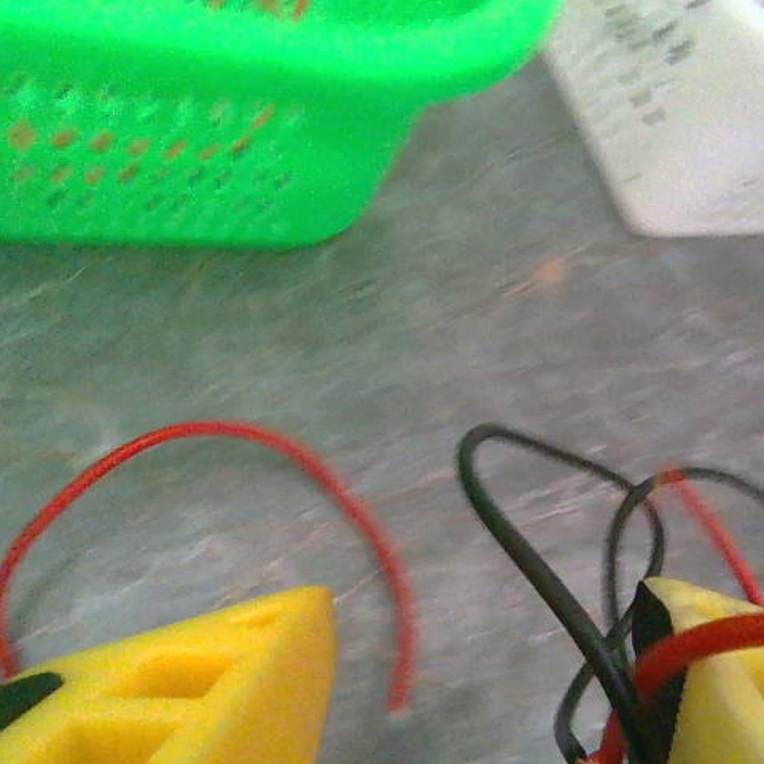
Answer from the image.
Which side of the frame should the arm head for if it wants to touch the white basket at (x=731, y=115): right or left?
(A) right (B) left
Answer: A
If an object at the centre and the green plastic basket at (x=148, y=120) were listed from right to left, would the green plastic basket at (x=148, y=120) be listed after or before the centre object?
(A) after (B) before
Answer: A
